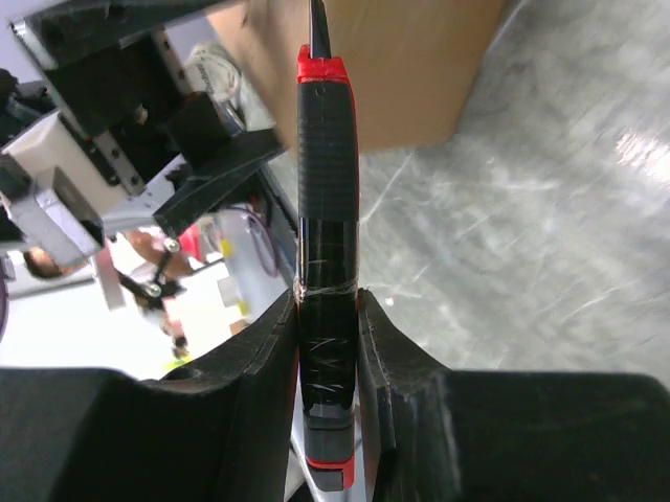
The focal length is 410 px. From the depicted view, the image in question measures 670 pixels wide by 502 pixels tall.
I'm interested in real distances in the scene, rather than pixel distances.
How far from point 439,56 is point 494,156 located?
63 mm

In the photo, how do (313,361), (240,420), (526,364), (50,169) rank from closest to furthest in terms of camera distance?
(240,420), (313,361), (50,169), (526,364)

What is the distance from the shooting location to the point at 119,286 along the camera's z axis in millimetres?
1197

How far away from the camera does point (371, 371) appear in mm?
78

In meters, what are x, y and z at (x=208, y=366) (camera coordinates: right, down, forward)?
(-0.026, 0.023, 0.080)

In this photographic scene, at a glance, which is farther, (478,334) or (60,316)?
(60,316)

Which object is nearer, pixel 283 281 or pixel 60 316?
pixel 283 281

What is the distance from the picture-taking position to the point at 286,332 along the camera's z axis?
0.352 feet

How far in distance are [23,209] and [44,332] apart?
3.42 m

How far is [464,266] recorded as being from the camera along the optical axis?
281mm

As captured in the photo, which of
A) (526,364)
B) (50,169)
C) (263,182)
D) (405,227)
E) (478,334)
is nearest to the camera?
(50,169)

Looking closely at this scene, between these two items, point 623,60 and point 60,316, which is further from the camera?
point 60,316

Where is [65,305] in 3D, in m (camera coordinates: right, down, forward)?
(-2.100, 0.430, 3.080)

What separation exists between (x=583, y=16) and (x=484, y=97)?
2.53 inches

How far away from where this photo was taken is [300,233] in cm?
11.7

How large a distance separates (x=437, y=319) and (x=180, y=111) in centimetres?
24.2

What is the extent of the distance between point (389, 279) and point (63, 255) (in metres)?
0.25

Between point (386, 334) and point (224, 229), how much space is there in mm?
1087

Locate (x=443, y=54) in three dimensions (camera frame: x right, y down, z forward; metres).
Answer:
(0.054, -0.105, 0.220)

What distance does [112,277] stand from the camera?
1.18 meters

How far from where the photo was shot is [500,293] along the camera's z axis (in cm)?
25.5

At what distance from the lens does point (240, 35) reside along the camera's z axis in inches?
10.74

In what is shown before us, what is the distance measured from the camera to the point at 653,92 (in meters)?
0.16
